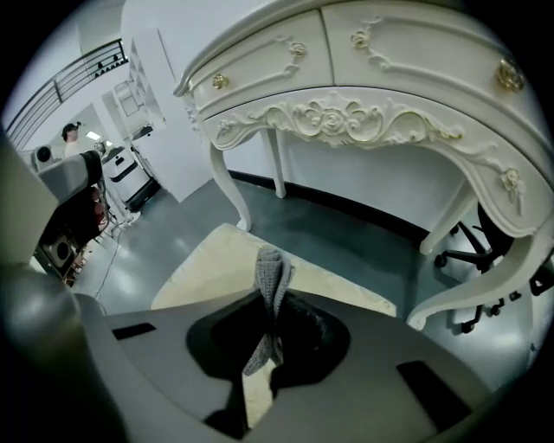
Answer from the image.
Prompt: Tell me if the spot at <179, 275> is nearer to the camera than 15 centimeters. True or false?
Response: False.

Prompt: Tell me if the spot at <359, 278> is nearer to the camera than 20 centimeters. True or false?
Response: False.

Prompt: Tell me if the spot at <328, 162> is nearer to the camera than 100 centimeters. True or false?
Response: True.

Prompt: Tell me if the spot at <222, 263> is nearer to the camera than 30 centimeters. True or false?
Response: True.

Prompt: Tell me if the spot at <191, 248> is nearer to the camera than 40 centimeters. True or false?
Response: False.

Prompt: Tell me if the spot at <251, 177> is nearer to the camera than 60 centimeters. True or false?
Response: False.

